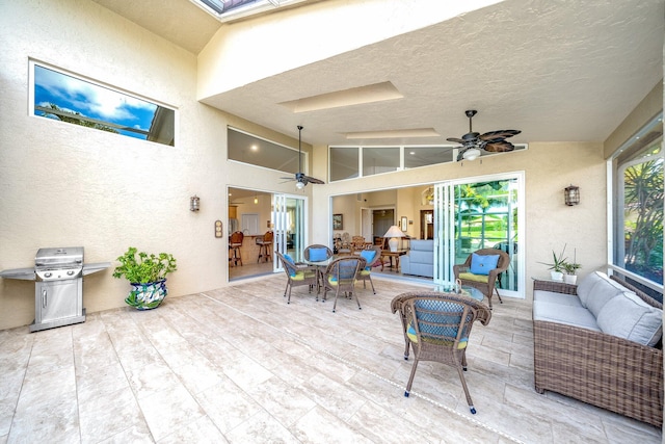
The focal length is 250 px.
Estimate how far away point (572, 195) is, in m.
4.191
